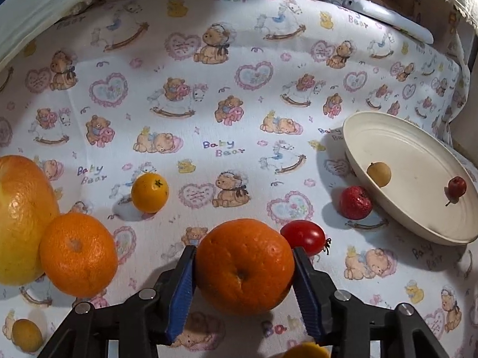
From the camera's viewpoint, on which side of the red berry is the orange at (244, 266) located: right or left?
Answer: Left
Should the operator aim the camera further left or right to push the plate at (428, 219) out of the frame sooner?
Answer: Left
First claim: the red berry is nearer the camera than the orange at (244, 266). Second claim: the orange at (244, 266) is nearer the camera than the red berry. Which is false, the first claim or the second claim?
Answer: The first claim
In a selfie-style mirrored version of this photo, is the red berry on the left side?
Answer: Yes
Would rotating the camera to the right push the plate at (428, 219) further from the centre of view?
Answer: No
